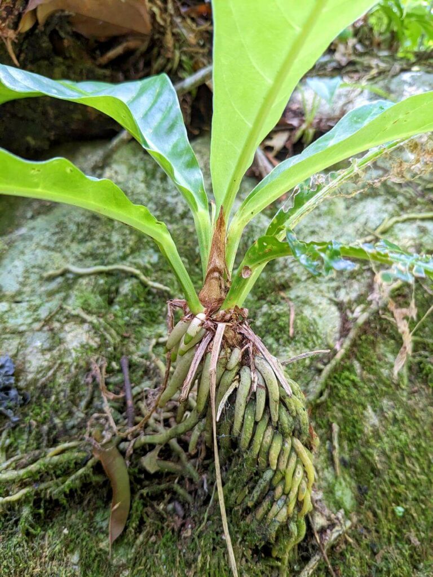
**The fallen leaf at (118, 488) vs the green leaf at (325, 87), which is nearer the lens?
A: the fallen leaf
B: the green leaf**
A

